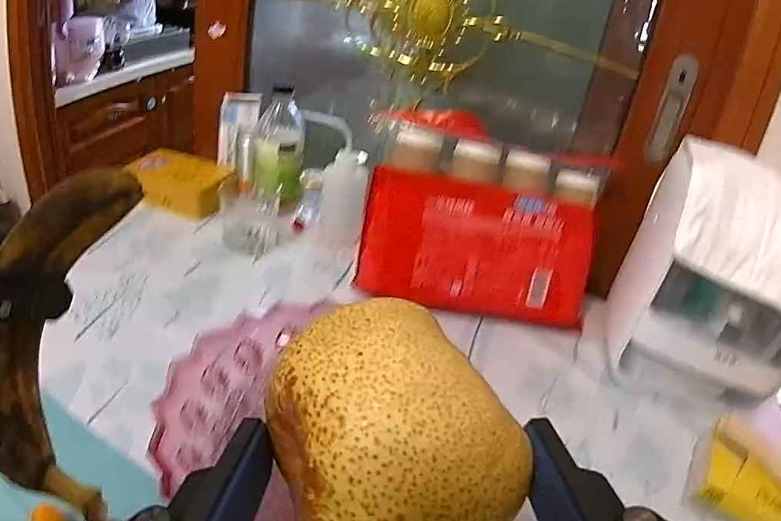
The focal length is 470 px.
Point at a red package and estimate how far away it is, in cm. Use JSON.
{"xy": [446, 242], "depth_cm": 52.5}
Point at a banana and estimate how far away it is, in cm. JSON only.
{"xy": [85, 204], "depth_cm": 14.7}
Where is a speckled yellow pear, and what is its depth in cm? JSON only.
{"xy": [400, 453], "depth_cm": 8.4}
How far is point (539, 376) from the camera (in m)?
0.514
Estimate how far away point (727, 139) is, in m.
0.467
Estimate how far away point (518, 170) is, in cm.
51.8
